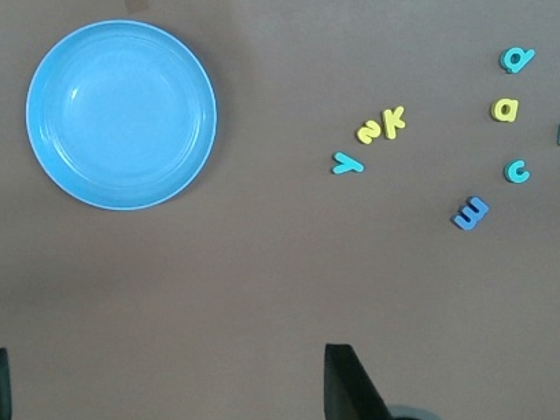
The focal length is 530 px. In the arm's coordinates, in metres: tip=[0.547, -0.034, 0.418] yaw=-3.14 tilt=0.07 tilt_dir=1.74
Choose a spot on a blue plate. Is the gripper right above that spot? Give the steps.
Blue plate: pixel (121, 111)
Where the gripper would land: (189, 153)
Gap right in the picture ≈ -0.072 m
Gap up in the picture ≈ 0.046 m
Picture right, in the arm's axes = (cos(yaw), sin(yaw)) = (cos(-3.14), sin(-3.14)) = (-1.000, -0.002)
Picture up, in the arm's axes = (-sin(yaw), cos(yaw)) = (0.002, -1.000)
Move = gap right · picture right + gap up · picture up = -0.072 · (-1.000, -0.002) + 0.046 · (0.002, -1.000) = (0.072, -0.046) m
New position = tip + move = (0.547, -0.034) + (0.072, -0.046) = (0.619, -0.080) m
Length of the move = √(0.072² + (-0.046)²) = 0.085 m
Lined up (within 0.02 m)? 0.085 ≥ 0.02, so no
